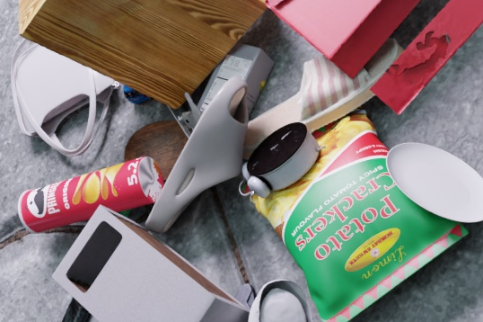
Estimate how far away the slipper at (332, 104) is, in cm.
112.0
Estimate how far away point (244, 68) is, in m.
1.189
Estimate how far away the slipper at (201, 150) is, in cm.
112.8
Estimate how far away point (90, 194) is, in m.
1.185
